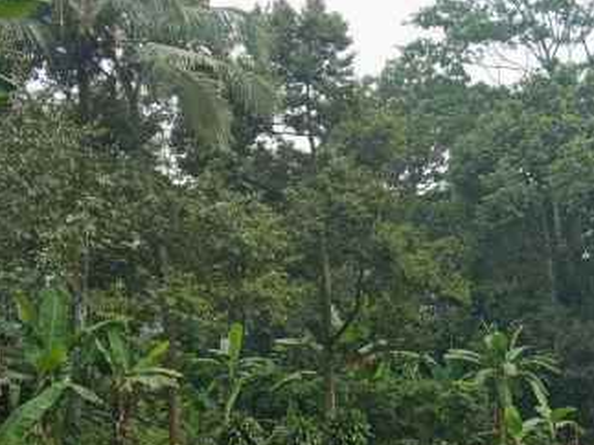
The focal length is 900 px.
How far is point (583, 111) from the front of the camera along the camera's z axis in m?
20.2

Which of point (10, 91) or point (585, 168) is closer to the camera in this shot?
point (10, 91)

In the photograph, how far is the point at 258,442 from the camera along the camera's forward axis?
996 centimetres

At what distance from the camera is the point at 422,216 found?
1991 centimetres

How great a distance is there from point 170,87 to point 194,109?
1.41 ft

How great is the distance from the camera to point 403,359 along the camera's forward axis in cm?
1491

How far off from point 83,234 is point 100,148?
2.92 meters

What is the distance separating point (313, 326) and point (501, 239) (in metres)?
6.94

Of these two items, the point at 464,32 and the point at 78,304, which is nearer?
the point at 78,304

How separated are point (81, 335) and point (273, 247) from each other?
3.35 meters

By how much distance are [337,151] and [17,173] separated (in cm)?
687

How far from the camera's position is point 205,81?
1190cm

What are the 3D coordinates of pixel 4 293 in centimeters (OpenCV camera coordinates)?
(-259, 65, 827)

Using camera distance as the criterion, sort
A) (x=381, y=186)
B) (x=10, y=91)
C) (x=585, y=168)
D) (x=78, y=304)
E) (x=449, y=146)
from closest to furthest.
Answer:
1. (x=10, y=91)
2. (x=78, y=304)
3. (x=381, y=186)
4. (x=585, y=168)
5. (x=449, y=146)

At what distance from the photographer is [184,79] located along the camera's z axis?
1177cm

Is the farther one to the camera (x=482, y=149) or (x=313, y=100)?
(x=482, y=149)

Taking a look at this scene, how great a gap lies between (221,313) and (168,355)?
88cm

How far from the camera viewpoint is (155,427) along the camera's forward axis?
11587 millimetres

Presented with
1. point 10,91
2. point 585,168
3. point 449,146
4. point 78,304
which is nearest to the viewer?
point 10,91

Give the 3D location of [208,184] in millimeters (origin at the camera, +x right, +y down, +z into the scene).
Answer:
(-1020, -418, 10888)

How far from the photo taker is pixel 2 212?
334 inches

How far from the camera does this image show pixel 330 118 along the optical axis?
1596cm

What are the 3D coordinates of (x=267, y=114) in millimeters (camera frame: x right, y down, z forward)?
(-406, -1544, 13655)
